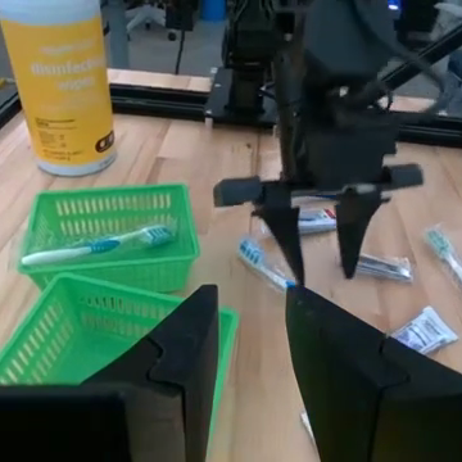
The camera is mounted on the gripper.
Input: Report the 3D vector pointing from the gripper's fingertips to the toothpaste tube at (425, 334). Axes: x right, y down, z forward. Units: centimeters.
Output: 17.3, 6.8, 25.3
